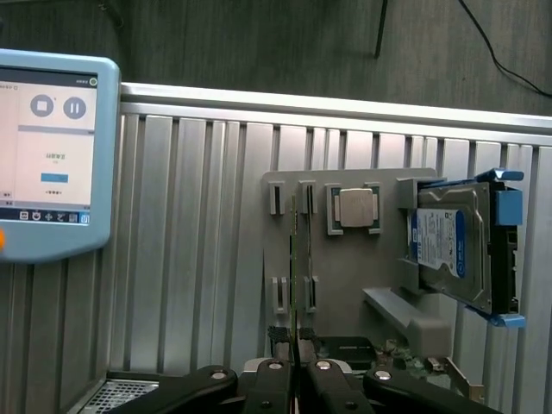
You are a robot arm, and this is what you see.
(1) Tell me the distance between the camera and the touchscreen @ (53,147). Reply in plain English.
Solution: Along the camera's viewing axis, the touchscreen @ (53,147) is 14.5 inches out.
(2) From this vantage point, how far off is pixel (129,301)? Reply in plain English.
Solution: In this image, the depth of pixel (129,301) is roughly 15.7 inches.
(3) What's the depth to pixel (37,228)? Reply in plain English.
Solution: The camera is separated from pixel (37,228) by 14.2 inches.
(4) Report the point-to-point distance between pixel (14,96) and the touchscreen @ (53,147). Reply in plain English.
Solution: Measured in 3D, the distance from pixel (14,96) to the touchscreen @ (53,147) is 2.7 inches.
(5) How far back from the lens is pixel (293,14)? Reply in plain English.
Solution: The z-distance from the camera to pixel (293,14) is 51.0 inches.
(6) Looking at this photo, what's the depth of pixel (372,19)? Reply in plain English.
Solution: From the lens, pixel (372,19) is about 51.1 inches away.
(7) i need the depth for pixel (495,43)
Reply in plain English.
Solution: The camera depth at pixel (495,43) is 51.6 inches.
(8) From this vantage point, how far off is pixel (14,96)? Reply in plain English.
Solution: In camera coordinates, pixel (14,96) has a depth of 14.4 inches.
